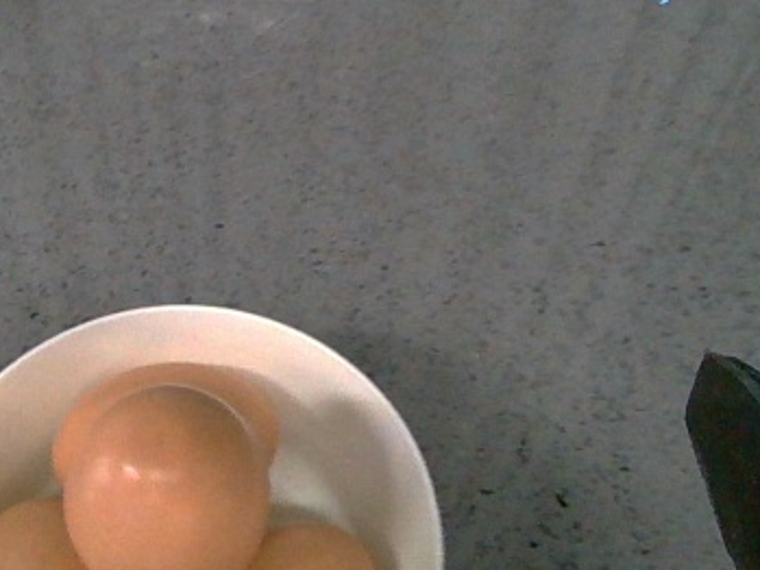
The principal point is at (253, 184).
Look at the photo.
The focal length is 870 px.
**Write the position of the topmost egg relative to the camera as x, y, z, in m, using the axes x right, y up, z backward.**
(-0.016, -0.058, -0.164)

